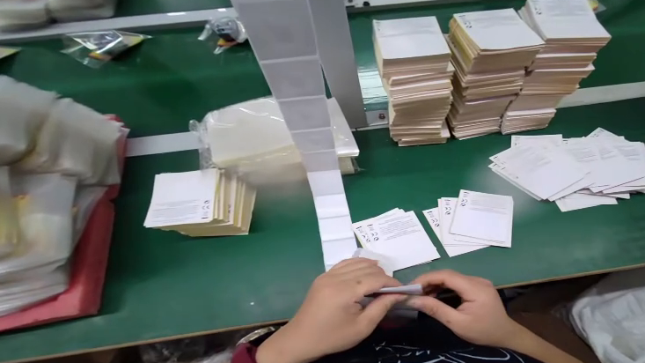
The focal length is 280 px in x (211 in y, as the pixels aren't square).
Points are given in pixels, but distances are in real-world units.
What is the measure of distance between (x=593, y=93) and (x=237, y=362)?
687 millimetres

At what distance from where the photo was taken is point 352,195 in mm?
390

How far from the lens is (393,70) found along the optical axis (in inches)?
12.92

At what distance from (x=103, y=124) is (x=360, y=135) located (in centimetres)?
34.5

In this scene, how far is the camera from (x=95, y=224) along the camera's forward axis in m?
0.44

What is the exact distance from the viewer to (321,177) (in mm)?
383

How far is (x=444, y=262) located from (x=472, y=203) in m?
0.12

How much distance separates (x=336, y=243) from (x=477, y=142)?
294mm

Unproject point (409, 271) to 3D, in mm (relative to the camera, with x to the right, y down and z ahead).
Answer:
(101, 143, 303)

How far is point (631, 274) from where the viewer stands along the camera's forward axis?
1.433 ft

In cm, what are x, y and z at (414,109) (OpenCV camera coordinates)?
(11.5, -11.6, 36.3)

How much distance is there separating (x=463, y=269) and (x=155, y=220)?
1.183 ft

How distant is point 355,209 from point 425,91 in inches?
7.93

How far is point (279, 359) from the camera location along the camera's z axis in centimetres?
19.9

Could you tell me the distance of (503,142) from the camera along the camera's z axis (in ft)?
1.31

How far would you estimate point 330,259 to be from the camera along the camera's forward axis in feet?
1.07

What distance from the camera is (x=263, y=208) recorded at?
45.1 cm

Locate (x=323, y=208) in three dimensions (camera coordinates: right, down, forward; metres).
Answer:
(0.001, 0.048, 0.383)
